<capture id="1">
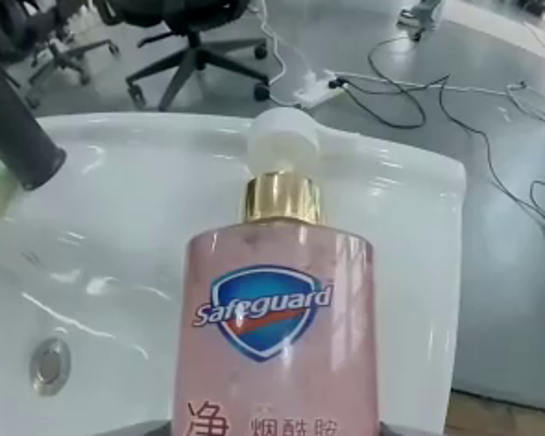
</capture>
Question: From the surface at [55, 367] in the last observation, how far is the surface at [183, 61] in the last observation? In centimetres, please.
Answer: 120.8 centimetres.

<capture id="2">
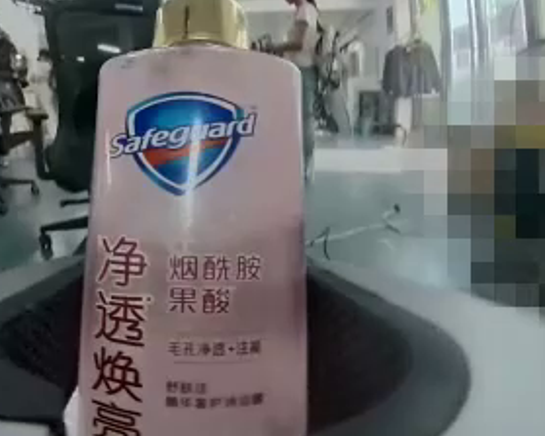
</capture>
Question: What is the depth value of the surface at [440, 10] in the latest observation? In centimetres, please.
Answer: 356.9 centimetres.

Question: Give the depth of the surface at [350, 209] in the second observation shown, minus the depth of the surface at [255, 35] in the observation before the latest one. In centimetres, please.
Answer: 45.5 centimetres.

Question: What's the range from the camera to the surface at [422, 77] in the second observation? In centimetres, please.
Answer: 402.3 centimetres.

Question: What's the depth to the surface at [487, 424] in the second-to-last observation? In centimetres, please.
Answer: 47.9 centimetres.

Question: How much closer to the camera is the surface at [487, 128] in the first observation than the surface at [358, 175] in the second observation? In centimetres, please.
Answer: 181.1 centimetres.

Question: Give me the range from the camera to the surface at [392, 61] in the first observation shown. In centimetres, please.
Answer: 137.0 centimetres.

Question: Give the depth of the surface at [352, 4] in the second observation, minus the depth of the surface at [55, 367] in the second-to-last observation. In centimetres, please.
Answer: 501.7 centimetres.

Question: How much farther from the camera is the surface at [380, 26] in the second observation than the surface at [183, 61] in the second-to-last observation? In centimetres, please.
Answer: 401.3 centimetres.

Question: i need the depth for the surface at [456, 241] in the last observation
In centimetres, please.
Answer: 164.1 centimetres.

